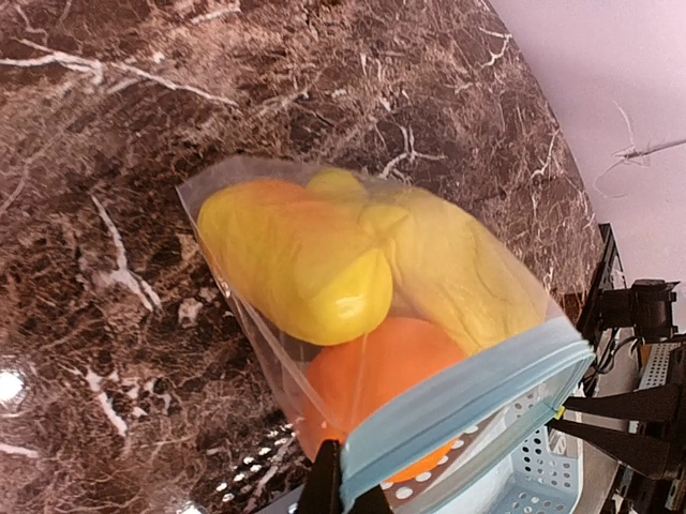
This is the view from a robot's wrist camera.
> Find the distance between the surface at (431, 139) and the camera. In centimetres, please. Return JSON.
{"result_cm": 31.4}
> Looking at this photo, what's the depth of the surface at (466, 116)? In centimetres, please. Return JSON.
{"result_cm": 35.2}
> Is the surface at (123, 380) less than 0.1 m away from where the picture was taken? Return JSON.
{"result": false}
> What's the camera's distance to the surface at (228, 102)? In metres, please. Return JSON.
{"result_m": 0.216}
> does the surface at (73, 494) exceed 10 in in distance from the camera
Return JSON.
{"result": false}
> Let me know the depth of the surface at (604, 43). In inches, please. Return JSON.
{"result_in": 16.6}
